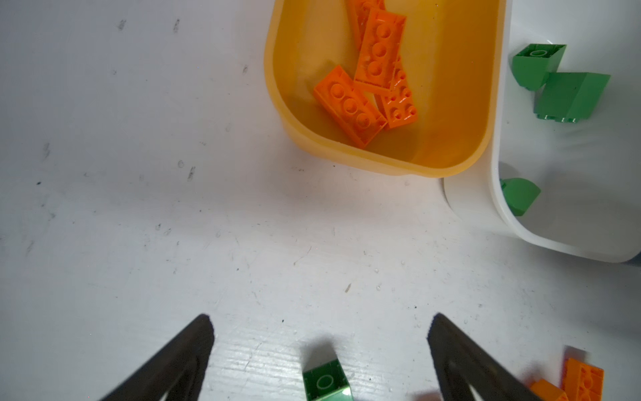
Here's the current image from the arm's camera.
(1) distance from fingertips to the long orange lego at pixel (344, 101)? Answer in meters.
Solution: approx. 0.166 m
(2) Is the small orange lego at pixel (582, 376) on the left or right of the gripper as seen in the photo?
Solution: right
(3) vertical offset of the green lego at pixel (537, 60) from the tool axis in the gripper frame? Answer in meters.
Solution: 0.099 m up
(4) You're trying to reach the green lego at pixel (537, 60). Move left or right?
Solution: right
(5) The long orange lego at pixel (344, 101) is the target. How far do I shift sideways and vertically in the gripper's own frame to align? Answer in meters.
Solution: 0.024 m right, 0.068 m up
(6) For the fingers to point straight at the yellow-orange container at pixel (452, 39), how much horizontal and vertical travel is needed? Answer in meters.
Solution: 0.129 m right, 0.115 m up
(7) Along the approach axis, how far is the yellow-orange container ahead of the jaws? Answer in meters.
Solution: approx. 0.188 m
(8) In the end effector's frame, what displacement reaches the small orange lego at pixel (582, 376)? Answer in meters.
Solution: 0.261 m right, 0.162 m down, 0.059 m forward
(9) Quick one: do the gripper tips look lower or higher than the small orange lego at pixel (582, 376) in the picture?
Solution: higher
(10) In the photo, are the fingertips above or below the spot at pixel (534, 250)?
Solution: below
